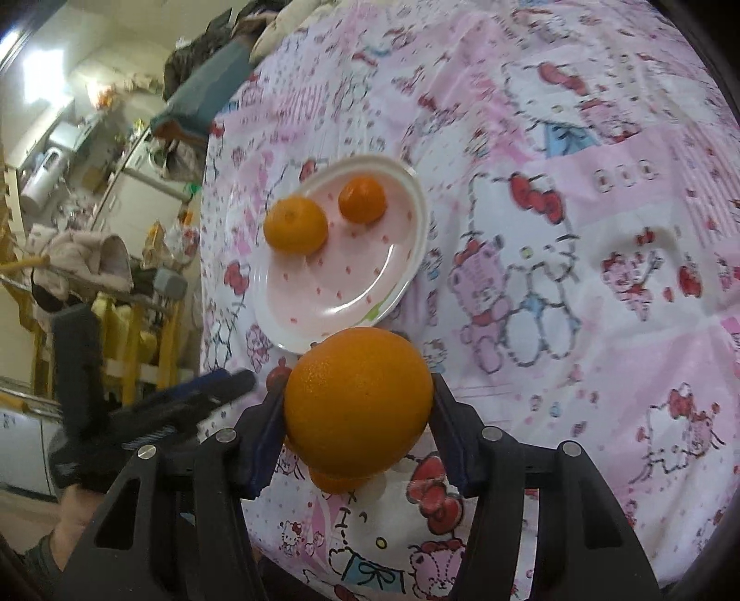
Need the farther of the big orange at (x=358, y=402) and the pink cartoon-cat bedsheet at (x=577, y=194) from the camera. the pink cartoon-cat bedsheet
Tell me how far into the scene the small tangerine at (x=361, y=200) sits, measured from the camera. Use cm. 23.1 cm
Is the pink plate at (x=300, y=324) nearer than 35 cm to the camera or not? yes
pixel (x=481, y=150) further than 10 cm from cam yes
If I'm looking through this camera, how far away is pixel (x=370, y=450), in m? 0.088 m
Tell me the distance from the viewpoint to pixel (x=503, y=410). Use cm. 14.8 cm
